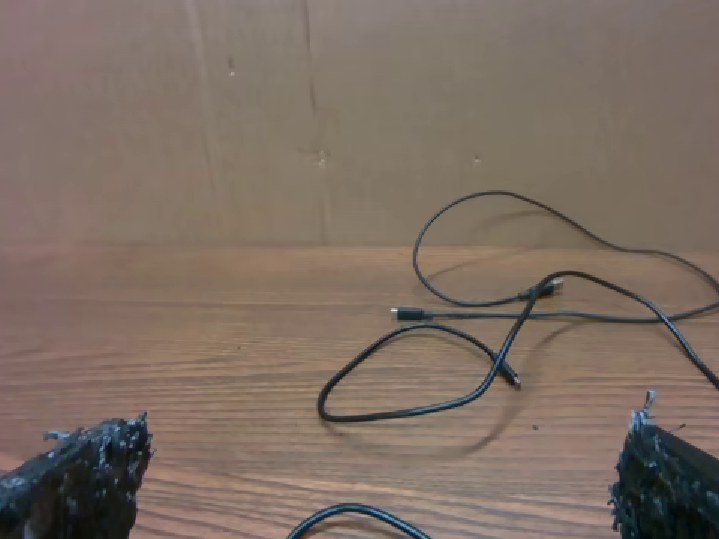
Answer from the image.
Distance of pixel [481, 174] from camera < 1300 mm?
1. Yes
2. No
1

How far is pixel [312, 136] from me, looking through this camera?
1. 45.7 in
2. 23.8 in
2

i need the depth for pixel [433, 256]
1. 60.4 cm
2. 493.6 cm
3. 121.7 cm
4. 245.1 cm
1

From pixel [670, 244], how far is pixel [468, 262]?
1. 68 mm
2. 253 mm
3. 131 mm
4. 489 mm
2

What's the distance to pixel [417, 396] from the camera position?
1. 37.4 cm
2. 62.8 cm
1

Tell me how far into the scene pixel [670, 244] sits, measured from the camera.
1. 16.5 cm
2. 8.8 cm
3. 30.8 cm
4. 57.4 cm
4

